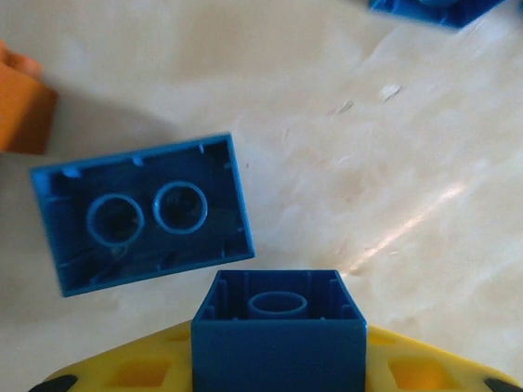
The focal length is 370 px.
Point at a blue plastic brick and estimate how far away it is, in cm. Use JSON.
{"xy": [157, 212], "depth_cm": 9.0}
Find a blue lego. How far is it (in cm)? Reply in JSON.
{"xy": [446, 3], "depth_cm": 10.8}
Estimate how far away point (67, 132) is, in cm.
10.6
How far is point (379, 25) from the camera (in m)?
0.12
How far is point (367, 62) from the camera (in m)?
0.12
